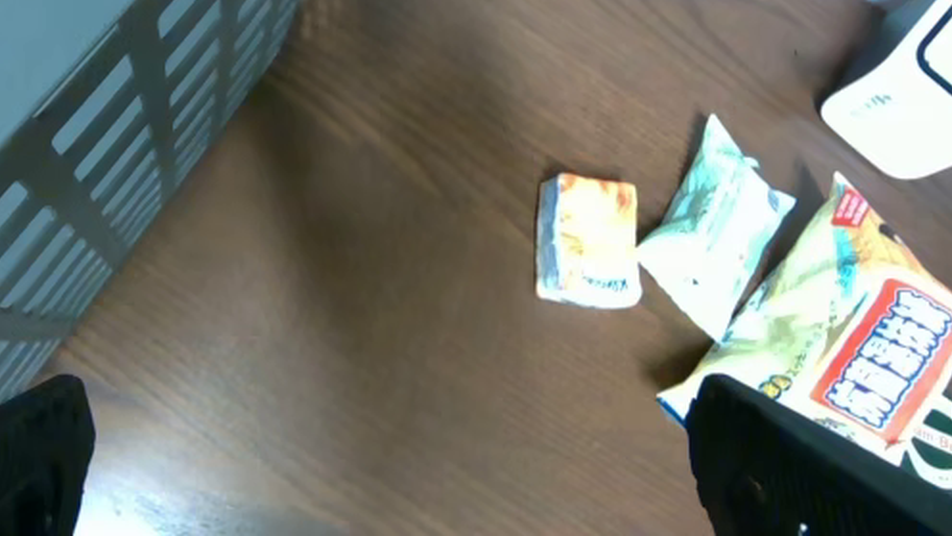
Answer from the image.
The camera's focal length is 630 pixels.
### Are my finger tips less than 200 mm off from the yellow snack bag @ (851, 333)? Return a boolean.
false

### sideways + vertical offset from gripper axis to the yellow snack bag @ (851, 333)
278 mm right and 165 mm down

